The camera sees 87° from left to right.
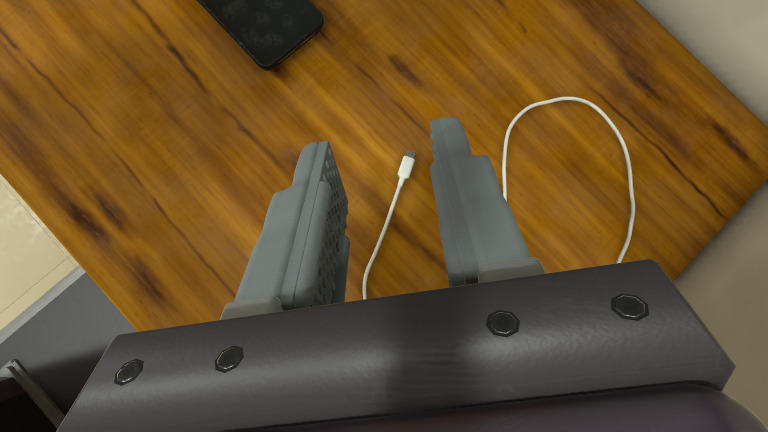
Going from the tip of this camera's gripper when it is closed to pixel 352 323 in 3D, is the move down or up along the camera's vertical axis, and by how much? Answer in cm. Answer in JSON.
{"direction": "down", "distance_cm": 3.7}

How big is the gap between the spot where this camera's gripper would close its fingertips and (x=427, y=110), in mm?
250

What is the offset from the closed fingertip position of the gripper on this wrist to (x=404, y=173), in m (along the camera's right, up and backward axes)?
(0.018, 0.019, -0.218)

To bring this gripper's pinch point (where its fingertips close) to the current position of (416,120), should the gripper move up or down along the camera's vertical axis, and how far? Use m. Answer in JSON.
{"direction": "up", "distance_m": 0.070}

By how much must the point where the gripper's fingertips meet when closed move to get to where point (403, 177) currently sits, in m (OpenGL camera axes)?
(0.017, 0.015, -0.218)

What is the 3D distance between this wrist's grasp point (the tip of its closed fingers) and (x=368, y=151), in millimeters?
229

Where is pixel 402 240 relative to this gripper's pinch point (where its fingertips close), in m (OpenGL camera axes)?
(0.016, -0.042, -0.216)

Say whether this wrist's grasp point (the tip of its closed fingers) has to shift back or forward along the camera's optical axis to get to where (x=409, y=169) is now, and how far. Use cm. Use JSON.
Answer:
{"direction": "forward", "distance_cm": 21.9}

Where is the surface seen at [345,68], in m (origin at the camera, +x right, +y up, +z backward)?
(-0.036, 0.140, -0.387)

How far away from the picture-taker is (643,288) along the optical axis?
6.0 cm

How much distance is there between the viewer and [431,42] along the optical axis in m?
0.395

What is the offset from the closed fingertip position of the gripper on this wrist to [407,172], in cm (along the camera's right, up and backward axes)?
(2.0, 2.0, -21.8)

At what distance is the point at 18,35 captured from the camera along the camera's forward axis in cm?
37.5

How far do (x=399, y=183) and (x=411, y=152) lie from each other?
3.1cm

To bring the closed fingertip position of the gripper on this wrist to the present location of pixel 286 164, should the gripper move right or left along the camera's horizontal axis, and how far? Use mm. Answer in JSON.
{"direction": "left", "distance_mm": 90}

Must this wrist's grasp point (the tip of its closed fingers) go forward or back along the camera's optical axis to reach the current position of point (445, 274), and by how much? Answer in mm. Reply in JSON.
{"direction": "forward", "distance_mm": 214}

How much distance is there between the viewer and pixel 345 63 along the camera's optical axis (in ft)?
1.272

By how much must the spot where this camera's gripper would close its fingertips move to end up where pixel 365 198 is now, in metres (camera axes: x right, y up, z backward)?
(-0.018, -0.004, -0.219)
